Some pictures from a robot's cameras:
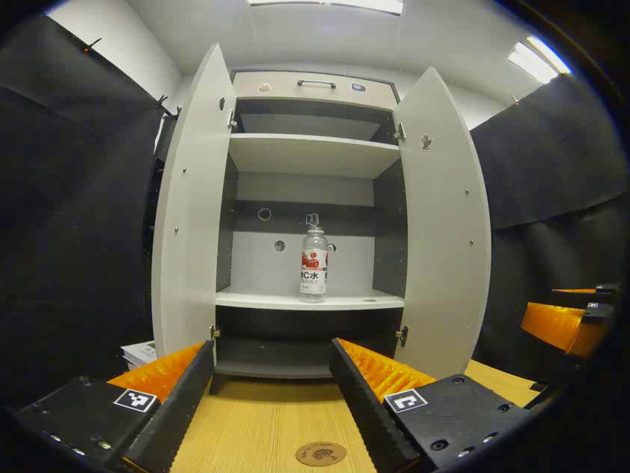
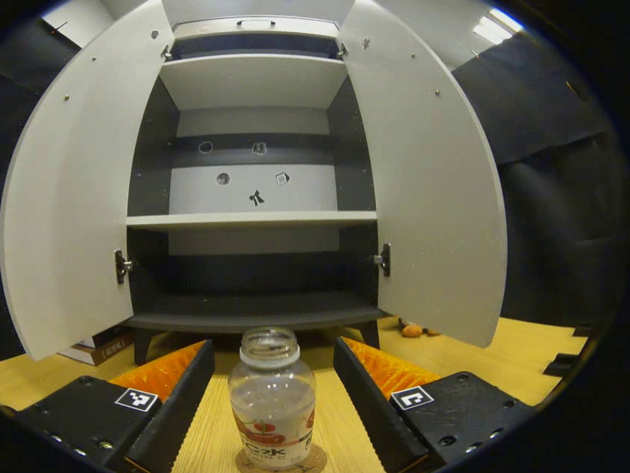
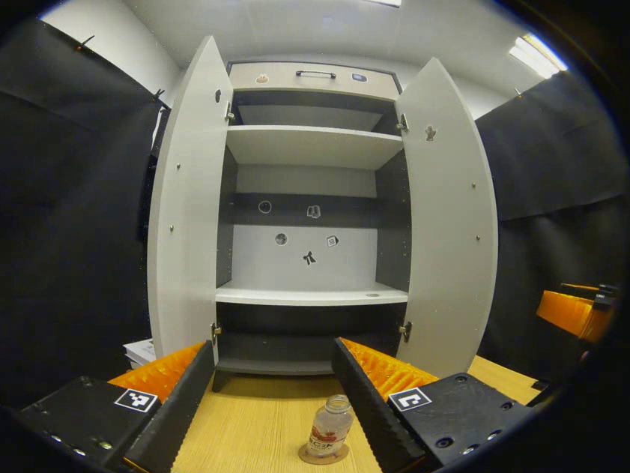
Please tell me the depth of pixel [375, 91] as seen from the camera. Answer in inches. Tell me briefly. Looks like 22 inches.
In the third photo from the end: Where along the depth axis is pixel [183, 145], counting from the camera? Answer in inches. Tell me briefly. 11 inches.
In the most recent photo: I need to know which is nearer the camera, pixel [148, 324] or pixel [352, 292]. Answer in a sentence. The nearer one is pixel [352, 292].
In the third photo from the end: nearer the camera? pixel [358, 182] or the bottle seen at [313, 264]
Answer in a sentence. The bottle seen at [313, 264] is closer.
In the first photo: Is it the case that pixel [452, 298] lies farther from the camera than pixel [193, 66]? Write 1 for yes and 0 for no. 0
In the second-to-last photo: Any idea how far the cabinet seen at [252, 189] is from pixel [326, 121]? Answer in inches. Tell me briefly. roughly 14 inches
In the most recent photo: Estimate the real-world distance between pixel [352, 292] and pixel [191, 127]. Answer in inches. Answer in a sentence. I get 21 inches.
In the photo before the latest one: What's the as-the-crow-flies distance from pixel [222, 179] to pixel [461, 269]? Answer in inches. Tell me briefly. Roughly 24 inches.
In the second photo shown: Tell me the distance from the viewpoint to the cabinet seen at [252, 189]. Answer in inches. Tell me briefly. Close to 25 inches.
